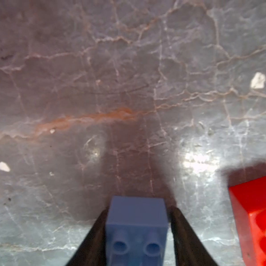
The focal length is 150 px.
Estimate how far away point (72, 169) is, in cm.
8.7
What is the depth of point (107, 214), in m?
0.088
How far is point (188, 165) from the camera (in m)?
0.086
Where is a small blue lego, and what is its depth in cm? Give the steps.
Pixel: (137, 227)
Edges: (105, 230), (167, 230)
Size in pixels = 167 − 105 = 62 px
Real size ≈ 3.1 cm
Depth = focal length × real size / size in pixels = 150 × 3.1 / 62 = 7.5 cm
